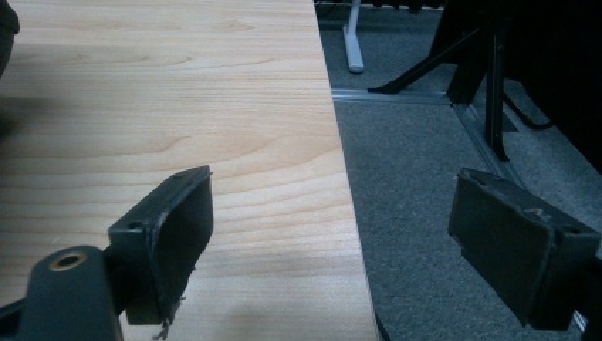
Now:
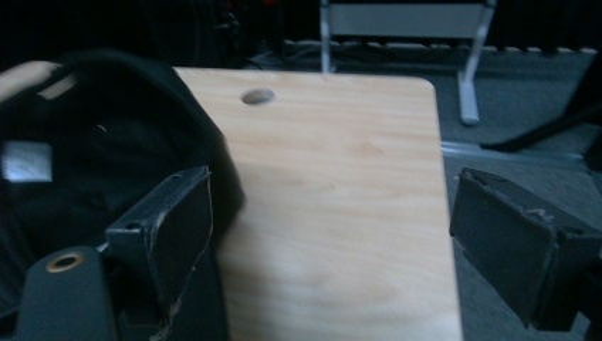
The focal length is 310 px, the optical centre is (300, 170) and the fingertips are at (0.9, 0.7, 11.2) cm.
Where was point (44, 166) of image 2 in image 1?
out of view
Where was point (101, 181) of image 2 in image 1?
out of view
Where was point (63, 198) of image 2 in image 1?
out of view
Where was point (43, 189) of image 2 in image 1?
out of view
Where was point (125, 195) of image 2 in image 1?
out of view
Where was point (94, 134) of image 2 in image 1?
out of view
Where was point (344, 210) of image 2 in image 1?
[204, 78]
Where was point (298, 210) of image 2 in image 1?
[143, 83]
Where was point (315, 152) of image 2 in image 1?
[169, 32]
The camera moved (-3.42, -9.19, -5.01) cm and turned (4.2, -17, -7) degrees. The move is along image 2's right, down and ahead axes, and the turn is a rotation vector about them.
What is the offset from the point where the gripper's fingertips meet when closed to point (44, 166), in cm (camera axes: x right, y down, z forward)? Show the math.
Match in image 1: out of view, so can't triangulate
Depth by eye: about 25.8 cm
Right of the camera: about -21.5 cm
Down from the camera: about -0.3 cm
From the fingertips = (right, down, depth) - fingertips = (-21.5, -0.3, 25.8) - (0.9, 0.7, 11.2) = (-22.4, -1.0, 14.6) cm
Between the fingers? no
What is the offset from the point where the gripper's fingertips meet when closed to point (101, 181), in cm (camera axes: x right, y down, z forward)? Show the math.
Match in image 1: out of view, so can't triangulate
Depth by eye: about 27.4 cm
Right of the camera: about -17.8 cm
Down from the camera: about 1.0 cm
From the fingertips = (right, down, depth) - fingertips = (-17.8, 1.0, 27.4) - (0.9, 0.7, 11.2) = (-18.7, 0.3, 16.2) cm
Between the fingers? no
